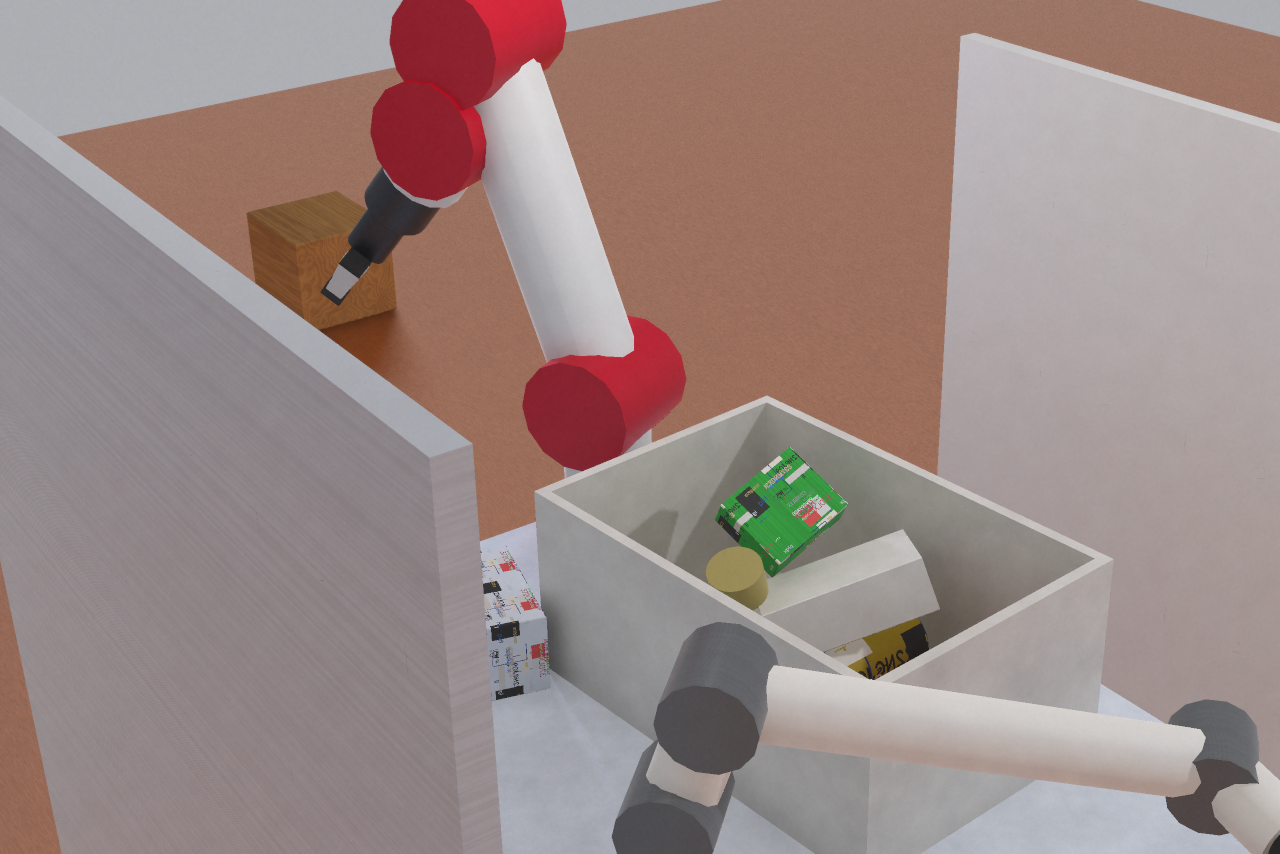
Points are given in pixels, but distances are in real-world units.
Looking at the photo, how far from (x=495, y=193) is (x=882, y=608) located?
0.494 metres

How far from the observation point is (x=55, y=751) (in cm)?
156.8

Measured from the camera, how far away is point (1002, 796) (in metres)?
1.434

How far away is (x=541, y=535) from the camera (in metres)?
1.551

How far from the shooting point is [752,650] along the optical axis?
3.607 ft

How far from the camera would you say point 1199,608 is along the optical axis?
74.12 inches

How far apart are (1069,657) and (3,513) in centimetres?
83.1

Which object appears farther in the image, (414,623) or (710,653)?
(710,653)

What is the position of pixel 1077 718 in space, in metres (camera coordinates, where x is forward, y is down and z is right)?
(1.191, 0.184, 0.276)

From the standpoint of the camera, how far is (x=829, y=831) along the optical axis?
4.478ft

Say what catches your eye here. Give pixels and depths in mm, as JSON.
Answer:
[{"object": "cylinder", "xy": [739, 576], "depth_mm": 1486}]

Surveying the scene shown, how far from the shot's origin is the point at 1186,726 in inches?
49.40

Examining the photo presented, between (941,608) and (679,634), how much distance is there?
0.262 m

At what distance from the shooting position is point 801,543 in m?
1.536

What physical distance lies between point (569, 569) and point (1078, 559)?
0.403 meters

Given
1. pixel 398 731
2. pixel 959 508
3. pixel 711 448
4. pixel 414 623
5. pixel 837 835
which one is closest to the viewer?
pixel 414 623

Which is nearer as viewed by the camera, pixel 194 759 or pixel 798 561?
pixel 194 759

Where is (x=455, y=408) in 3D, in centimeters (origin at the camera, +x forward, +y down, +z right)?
(404.2, -4.0, -39.5)
